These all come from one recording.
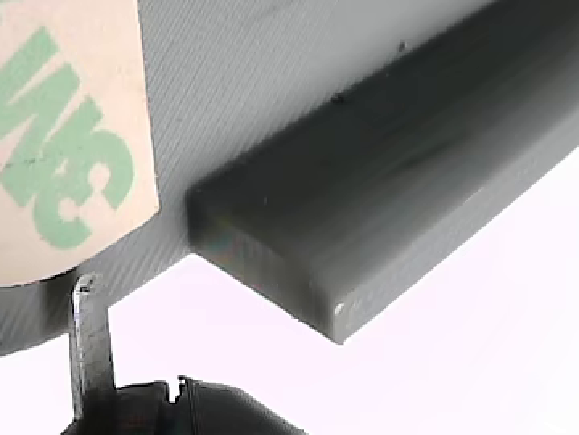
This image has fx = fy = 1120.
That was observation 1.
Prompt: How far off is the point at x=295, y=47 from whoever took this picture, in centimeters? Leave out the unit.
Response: 12

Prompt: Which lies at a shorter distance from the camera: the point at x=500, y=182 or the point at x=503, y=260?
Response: point at x=500, y=182

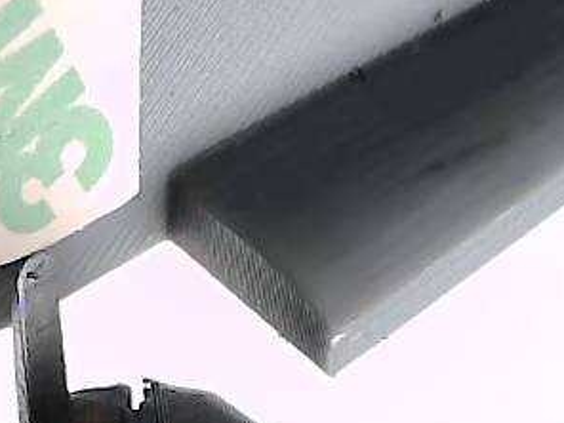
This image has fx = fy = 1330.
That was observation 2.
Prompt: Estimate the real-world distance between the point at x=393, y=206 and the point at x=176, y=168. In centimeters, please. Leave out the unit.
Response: 2

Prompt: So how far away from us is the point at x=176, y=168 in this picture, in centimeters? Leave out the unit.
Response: 12

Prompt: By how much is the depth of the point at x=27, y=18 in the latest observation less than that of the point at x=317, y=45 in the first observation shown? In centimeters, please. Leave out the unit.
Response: 3

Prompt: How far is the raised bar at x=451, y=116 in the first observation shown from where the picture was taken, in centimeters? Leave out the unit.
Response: 13

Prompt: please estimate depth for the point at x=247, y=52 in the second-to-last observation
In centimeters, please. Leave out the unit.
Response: 12

